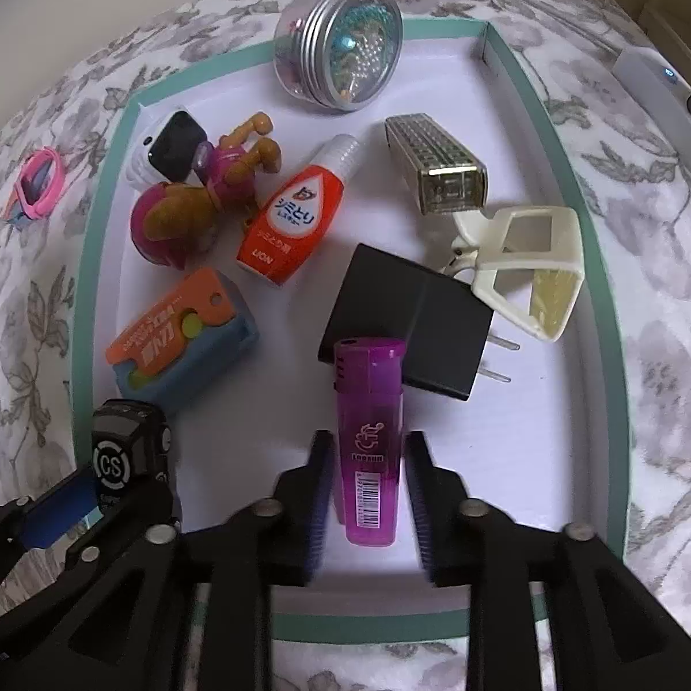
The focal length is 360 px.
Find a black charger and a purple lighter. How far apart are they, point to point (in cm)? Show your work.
Black charger: at (417, 317), depth ≈ 11.1 cm
Purple lighter: at (368, 444), depth ≈ 10.6 cm
Gap across the image ≈ 4.2 cm
Depth gap = 11.1 - 10.6 = 0.5 cm
Distance = √(gap across the image² + depth gap²) = √(4.2² + 0.5²) = 4.2 cm
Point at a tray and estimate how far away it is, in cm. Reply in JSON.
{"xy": [599, 288], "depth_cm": 11.2}
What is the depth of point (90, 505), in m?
0.106
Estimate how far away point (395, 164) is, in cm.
14.7
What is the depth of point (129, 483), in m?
0.104
